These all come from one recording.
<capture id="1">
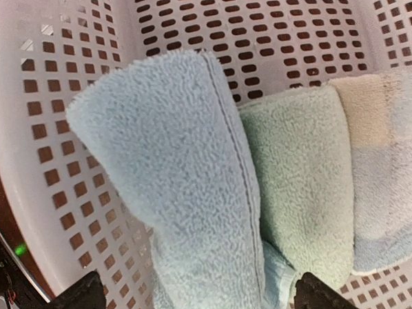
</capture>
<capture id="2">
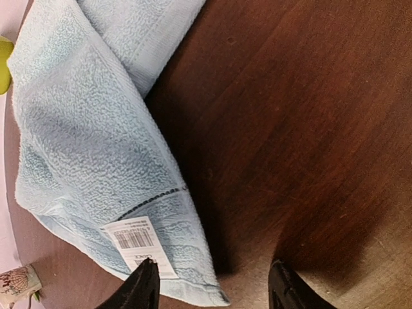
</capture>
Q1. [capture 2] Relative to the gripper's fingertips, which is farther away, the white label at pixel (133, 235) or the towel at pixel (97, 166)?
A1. The towel

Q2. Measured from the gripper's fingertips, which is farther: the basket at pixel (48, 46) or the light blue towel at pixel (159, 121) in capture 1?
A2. The basket

